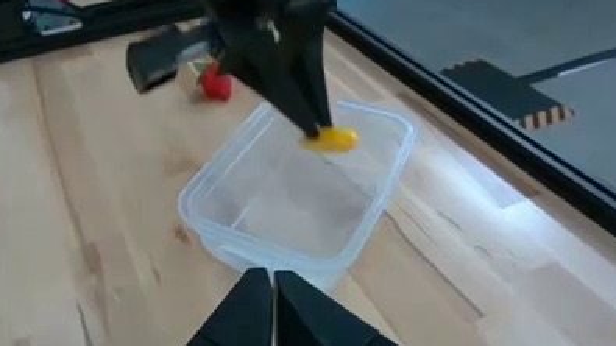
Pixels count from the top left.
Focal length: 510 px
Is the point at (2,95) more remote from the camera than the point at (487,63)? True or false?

False.

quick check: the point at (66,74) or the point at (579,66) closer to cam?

The point at (66,74).

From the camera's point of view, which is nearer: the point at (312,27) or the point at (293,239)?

The point at (312,27).

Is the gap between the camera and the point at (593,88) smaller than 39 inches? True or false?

False.

